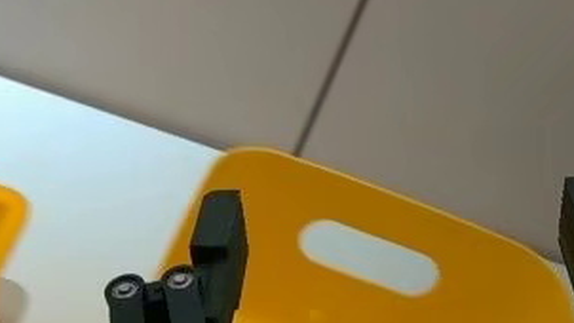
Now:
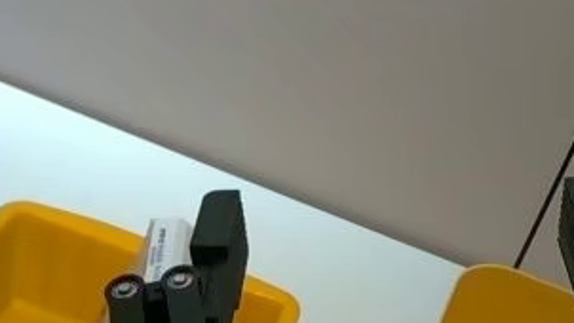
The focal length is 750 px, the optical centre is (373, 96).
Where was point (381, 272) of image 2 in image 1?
[147, 163]
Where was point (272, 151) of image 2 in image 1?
[18, 31]
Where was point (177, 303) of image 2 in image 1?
on the gripper
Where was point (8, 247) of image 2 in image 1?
out of view
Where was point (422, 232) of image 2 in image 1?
[197, 120]
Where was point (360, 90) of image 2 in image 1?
out of view
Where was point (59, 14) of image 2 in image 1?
out of view
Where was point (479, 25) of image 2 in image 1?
out of view
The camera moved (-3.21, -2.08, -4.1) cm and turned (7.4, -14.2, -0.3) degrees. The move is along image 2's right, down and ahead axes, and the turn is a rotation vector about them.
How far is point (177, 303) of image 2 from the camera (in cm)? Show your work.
Same point in image 1: it moves with the camera, so can't triangulate
Estimated depth ≈ 14.7 cm
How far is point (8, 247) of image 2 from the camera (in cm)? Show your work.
Same point in image 1: out of view, so can't triangulate
Estimated depth ≈ 41.3 cm
